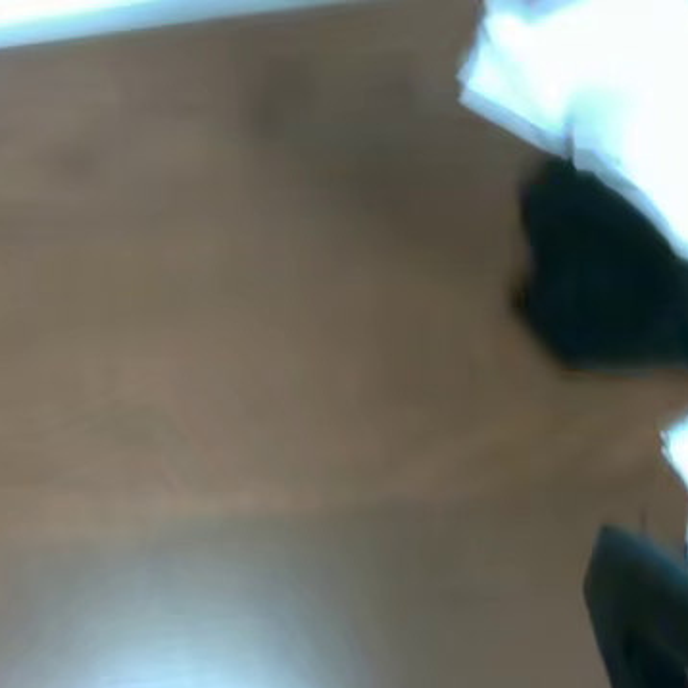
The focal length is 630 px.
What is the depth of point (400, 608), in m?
0.36
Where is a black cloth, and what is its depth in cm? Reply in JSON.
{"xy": [623, 308], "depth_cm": 37.4}
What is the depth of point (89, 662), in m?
0.36
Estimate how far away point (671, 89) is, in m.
0.36
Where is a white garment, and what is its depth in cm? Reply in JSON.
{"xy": [612, 77], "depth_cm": 37.8}
